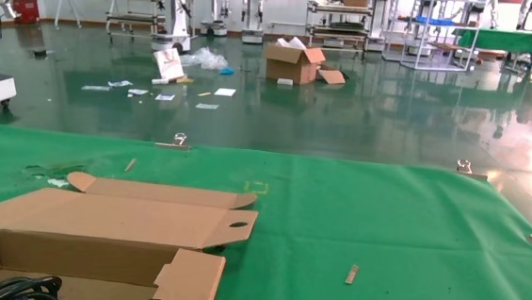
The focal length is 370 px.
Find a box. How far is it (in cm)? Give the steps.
Location: (292, 64)
Edge pixels: (266, 62), (317, 66)
Span in pixels = √((317 - 266)² + (66 - 62)²) = 51 px
Actual span ≈ 57.3 cm
Depth = focal length × actual span / span in pixels = 370 × 57.3 / 51 = 415.7 cm
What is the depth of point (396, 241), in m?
0.518
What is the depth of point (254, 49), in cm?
558.6
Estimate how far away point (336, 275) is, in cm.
44.9
